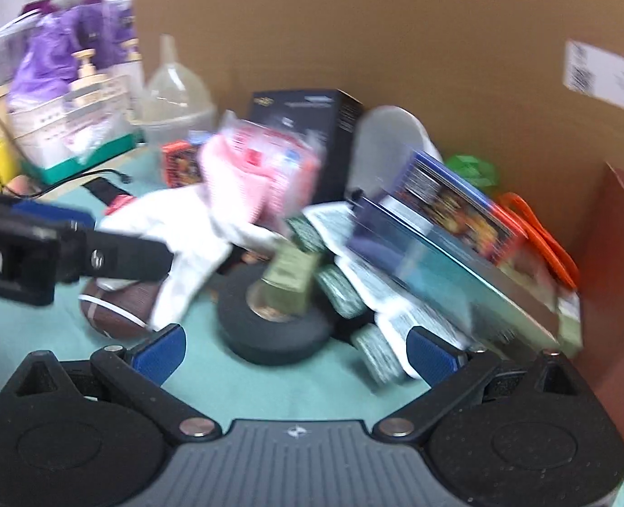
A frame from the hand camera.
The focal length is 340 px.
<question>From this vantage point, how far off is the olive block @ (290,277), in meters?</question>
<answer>0.186 m</answer>
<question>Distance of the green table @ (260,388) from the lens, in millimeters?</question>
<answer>174 mm</answer>
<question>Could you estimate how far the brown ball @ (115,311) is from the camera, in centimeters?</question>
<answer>17.2 cm</answer>
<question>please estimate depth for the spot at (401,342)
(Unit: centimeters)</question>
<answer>17.6 cm</answer>
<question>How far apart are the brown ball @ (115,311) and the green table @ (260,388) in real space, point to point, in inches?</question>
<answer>3.8 in</answer>
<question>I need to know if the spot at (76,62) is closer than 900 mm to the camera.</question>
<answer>yes</answer>
